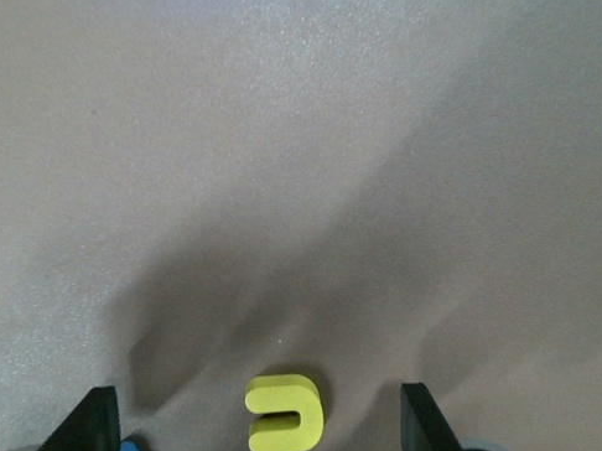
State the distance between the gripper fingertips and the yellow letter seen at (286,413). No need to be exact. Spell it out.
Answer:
Twelve millimetres
